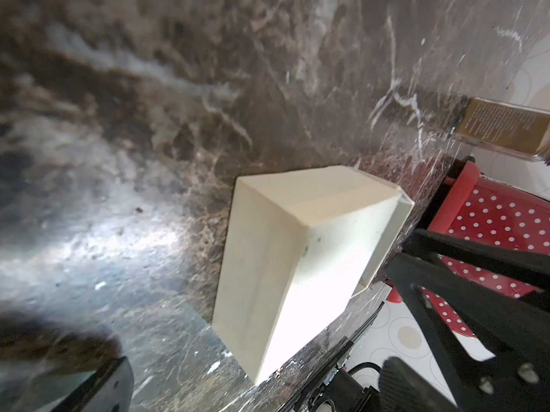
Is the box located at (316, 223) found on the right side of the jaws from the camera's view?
Yes
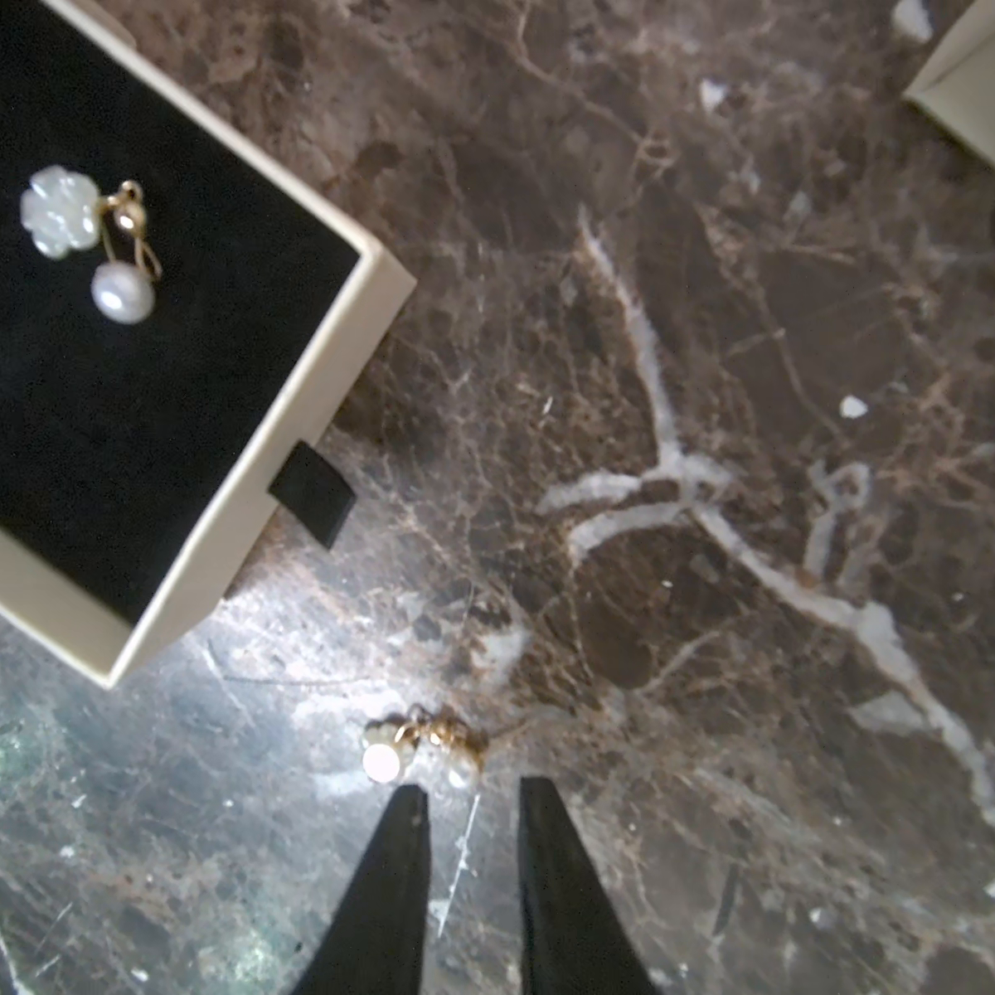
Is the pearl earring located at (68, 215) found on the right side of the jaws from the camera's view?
No
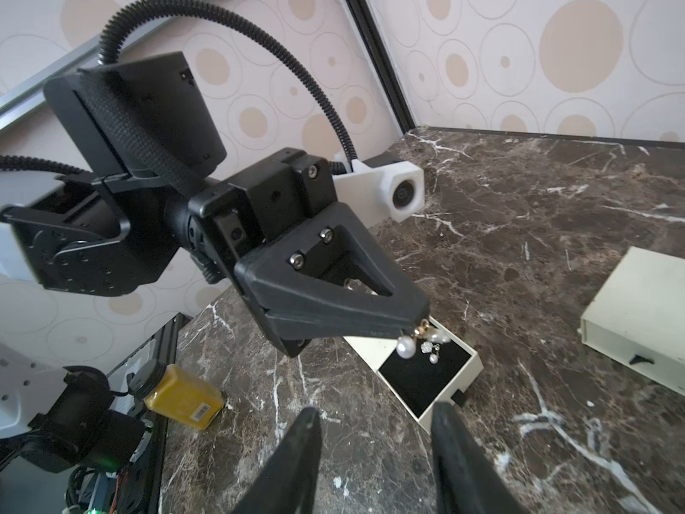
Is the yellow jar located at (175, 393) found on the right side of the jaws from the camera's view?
No
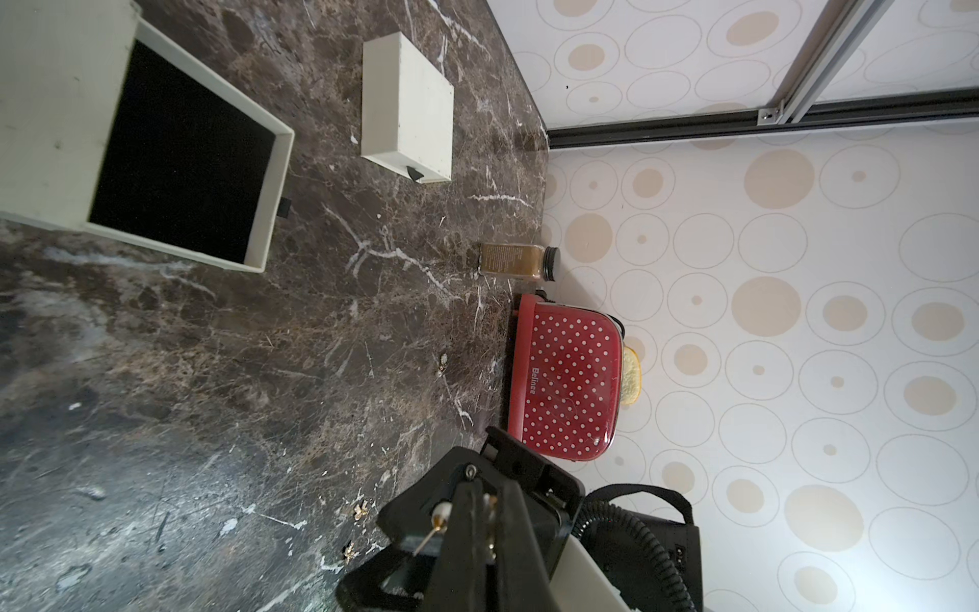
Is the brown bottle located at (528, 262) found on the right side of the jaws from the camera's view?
Yes
